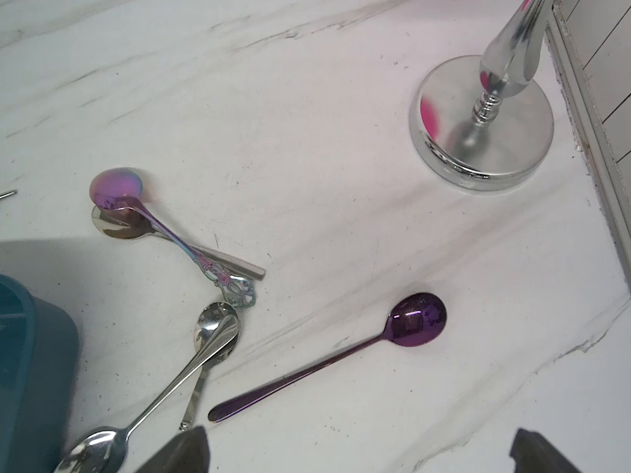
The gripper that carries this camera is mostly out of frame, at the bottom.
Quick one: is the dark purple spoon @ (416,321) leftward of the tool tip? no
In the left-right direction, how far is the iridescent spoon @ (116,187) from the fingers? 0.232m left
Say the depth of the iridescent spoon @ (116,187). 0.332m
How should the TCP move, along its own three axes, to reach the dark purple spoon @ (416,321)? 0.046m right / 0.090m down / 0.173m forward
